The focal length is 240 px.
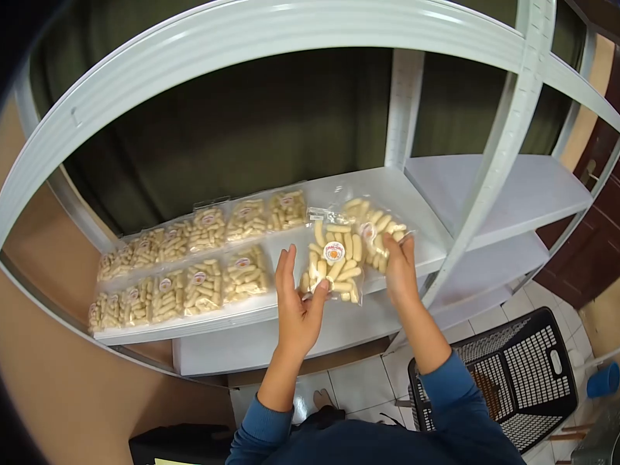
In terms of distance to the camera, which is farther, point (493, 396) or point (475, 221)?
point (493, 396)

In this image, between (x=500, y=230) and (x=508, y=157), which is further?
(x=500, y=230)

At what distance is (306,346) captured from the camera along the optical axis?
0.27 m

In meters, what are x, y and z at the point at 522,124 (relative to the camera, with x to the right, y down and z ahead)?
(0.264, -0.147, 0.191)

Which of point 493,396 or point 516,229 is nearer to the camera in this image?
point 516,229

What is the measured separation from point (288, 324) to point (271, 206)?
0.30 metres

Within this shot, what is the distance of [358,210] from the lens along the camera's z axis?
0.36 m

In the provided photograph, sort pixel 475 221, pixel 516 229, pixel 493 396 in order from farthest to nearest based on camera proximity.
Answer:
pixel 493 396
pixel 516 229
pixel 475 221

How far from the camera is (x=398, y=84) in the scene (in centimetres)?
42.0

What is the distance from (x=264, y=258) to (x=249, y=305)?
0.09 meters

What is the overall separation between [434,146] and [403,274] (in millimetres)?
459

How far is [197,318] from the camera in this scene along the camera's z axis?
371 mm

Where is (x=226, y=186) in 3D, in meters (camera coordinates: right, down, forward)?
(-0.201, -0.109, 0.538)

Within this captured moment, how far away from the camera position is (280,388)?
0.26 m

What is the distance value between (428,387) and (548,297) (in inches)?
81.38

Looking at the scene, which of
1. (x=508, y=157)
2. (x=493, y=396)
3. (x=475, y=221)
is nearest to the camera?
(x=508, y=157)

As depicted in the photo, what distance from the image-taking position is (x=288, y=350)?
0.891 feet

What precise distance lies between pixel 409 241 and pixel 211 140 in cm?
42.7

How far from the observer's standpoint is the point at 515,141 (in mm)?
212

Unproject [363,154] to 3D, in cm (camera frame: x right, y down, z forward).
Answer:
(12.7, -19.2, 55.0)

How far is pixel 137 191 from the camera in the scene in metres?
0.48

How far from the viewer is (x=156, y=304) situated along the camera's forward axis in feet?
1.22

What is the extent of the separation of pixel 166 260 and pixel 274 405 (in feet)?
1.22
